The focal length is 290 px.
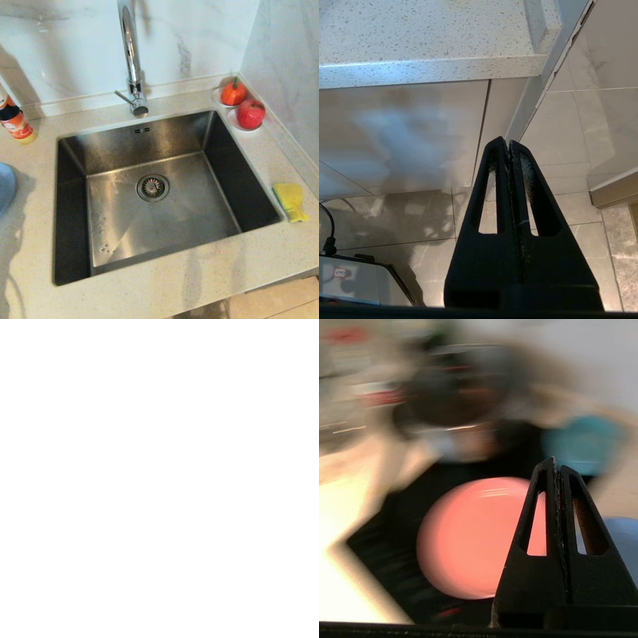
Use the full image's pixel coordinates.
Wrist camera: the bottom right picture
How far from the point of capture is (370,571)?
1.664ft

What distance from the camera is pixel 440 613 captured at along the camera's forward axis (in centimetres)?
43.0

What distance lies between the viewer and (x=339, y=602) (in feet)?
1.616

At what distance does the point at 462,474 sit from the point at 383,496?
158 mm

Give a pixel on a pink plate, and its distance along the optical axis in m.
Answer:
(473, 538), 0.477 m

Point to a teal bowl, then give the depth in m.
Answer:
[580,443], 0.533 m

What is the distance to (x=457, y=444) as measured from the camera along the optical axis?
0.552 meters

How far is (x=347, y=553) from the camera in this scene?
54.2cm

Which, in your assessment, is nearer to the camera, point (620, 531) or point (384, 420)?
point (620, 531)

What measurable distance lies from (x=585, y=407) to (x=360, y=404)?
0.539 meters

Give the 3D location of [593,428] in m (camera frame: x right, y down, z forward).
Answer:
(0.230, -0.100, 0.545)

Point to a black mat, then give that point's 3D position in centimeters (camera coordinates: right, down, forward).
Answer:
(384, 545), at (-15.8, 11.6, 52.8)

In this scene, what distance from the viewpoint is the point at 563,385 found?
601 mm

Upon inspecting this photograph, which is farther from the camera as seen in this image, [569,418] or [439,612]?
[569,418]

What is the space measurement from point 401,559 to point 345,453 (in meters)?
0.319

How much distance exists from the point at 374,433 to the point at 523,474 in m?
0.382

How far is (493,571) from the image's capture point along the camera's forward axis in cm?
43.6

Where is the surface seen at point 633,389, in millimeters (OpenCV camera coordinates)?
(278, -162, 479)

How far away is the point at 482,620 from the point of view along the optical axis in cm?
40.4

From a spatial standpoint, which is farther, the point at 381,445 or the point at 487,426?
the point at 381,445
